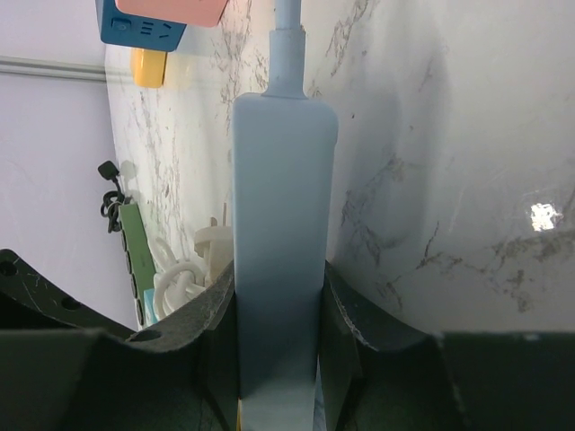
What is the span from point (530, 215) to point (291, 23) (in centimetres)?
7.5

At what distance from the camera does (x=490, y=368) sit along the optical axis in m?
0.032

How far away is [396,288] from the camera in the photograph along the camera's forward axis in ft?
0.384

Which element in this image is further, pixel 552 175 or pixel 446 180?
pixel 446 180

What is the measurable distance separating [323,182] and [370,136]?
0.123ft

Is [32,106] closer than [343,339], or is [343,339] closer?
[343,339]

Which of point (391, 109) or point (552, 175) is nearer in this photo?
point (552, 175)

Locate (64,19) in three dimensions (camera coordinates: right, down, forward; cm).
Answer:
(-42.4, -37.7, 66.4)

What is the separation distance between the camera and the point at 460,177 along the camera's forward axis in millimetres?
94

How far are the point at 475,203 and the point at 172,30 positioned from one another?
278 mm

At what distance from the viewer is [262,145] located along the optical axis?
0.090 m

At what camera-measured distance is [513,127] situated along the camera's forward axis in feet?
0.266

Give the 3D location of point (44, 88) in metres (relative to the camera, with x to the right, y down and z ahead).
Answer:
(-0.553, -0.293, 0.795)

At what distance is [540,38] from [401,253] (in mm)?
66

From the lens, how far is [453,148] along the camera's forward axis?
0.095 m

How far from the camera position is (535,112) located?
0.253ft

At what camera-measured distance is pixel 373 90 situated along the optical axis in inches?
4.61
